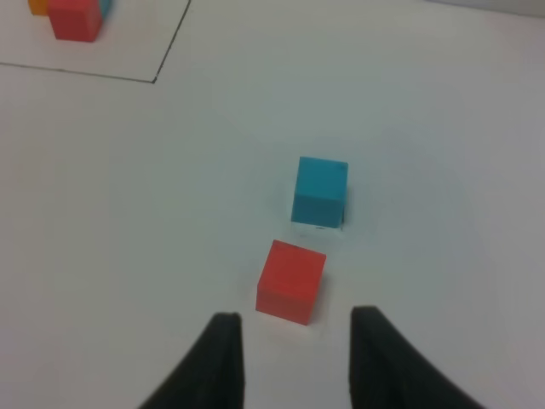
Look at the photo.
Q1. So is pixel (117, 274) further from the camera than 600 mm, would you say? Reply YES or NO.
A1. NO.

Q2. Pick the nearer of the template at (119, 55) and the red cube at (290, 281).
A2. The red cube.

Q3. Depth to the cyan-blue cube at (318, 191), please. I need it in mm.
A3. 410 mm.

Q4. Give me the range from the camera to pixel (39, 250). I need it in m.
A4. 0.402 m.

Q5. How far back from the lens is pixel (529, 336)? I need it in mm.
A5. 393 mm.

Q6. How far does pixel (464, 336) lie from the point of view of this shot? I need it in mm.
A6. 388 mm.

